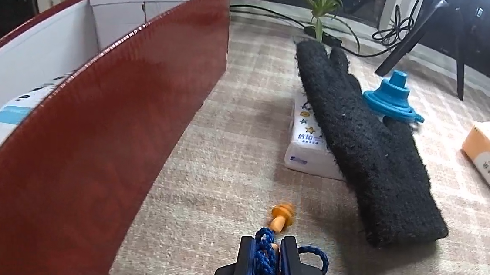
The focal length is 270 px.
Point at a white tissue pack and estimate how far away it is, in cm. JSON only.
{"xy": [306, 142], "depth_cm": 17.4}
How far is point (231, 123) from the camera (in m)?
0.218
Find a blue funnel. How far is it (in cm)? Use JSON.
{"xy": [391, 99], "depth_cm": 23.7}
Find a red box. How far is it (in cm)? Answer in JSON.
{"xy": [68, 164], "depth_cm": 8.4}
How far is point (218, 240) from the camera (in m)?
0.151
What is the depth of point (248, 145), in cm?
20.3
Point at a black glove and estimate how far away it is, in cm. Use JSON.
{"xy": [366, 151], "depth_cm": 16.0}
